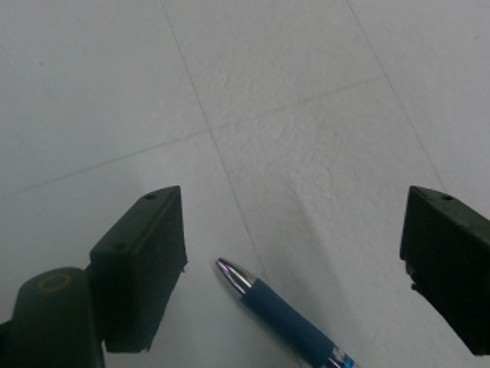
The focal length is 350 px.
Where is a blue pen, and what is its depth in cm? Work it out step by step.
Pixel: (284, 322)
Edges: (281, 336), (300, 314)
Apparent size = sqrt((300 - 281)**2 + (336 - 314)**2) = 29 px
True size ~ 1.1 cm
Distance = focal length * true size / apparent size = 350 * 1.1 / 29 = 13.3 cm
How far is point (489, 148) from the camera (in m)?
0.169
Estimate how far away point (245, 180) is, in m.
0.151
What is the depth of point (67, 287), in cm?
6.3
